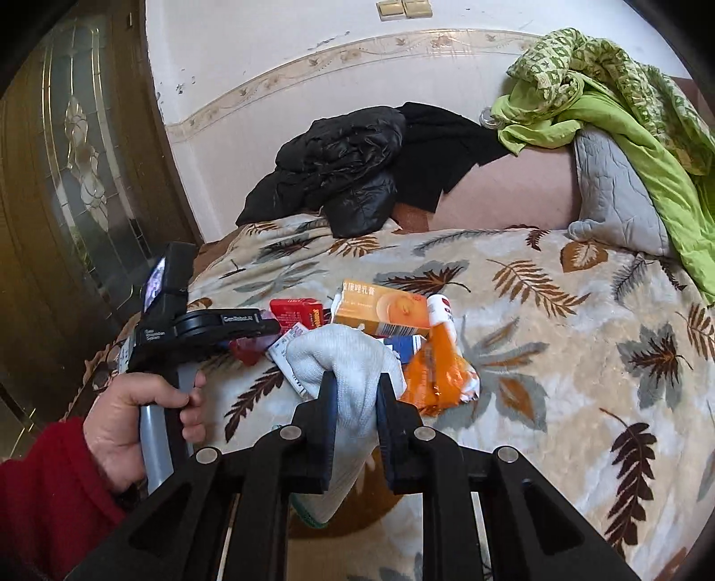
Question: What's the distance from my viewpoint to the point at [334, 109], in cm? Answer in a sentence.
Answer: The estimated depth of the point at [334, 109] from the camera is 73.8 cm.

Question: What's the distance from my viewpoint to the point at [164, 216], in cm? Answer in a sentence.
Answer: The estimated depth of the point at [164, 216] from the camera is 88.6 cm.

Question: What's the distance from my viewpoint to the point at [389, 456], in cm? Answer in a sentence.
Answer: The estimated depth of the point at [389, 456] from the camera is 7.3 cm.

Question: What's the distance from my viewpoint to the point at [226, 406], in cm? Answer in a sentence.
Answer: The estimated depth of the point at [226, 406] from the camera is 26.6 cm.

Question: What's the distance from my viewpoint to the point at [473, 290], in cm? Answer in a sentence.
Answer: The estimated depth of the point at [473, 290] from the camera is 35.5 cm.

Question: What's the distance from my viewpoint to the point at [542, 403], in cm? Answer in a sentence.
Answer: The estimated depth of the point at [542, 403] from the camera is 19.6 cm.

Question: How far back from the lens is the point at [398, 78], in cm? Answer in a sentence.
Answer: Seen from the camera, the point at [398, 78] lies at a depth of 62.9 cm.

